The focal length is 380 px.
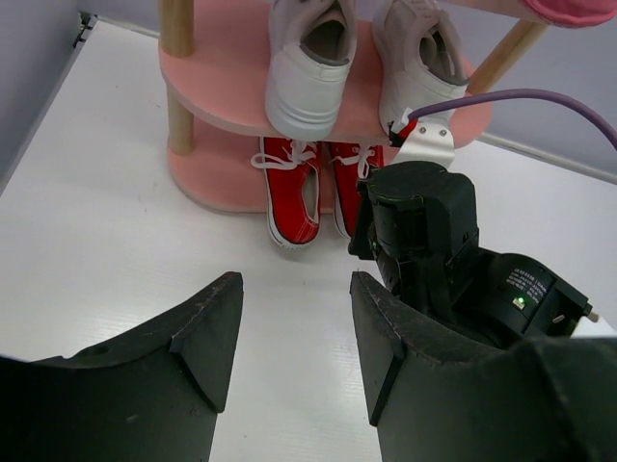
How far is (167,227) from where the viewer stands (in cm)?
49.1

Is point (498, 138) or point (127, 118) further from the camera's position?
point (498, 138)

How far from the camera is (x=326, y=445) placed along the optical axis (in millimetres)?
442

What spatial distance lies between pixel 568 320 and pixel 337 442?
305 millimetres

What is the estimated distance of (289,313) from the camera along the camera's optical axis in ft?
1.62

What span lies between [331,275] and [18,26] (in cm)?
52.7

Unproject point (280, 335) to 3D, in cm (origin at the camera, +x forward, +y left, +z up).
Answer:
(47.8, 4.0, -12.6)

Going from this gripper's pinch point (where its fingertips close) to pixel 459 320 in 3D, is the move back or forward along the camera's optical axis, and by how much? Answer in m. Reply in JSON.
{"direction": "forward", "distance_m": 0.113}

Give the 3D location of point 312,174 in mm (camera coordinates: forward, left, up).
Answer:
(484, -2, 79)

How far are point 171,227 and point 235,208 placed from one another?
3.44 inches

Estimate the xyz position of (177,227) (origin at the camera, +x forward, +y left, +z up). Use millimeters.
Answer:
(495, 175, 12)

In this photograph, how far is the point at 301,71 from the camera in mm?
310

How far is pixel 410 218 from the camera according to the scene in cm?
26.3

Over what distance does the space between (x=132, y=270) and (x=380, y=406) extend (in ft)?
1.42

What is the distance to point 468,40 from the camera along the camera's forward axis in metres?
0.58

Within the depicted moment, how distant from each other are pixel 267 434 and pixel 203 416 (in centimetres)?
37.9

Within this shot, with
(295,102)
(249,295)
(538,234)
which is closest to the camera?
(295,102)

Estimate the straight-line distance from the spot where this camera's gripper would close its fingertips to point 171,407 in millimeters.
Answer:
79

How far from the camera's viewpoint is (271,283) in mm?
502

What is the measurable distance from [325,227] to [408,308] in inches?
18.11

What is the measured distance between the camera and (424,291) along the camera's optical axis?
10.79 inches

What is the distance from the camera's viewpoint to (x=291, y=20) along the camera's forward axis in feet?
1.06

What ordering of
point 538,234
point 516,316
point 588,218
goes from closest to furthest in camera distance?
point 516,316 < point 538,234 < point 588,218

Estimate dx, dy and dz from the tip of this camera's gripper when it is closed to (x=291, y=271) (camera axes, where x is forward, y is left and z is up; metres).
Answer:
(0.368, 0.021, -0.032)

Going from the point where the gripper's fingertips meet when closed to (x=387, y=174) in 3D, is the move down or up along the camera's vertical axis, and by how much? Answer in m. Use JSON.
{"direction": "up", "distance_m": 0.063}

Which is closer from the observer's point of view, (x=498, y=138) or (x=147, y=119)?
(x=147, y=119)

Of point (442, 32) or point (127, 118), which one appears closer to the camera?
point (442, 32)
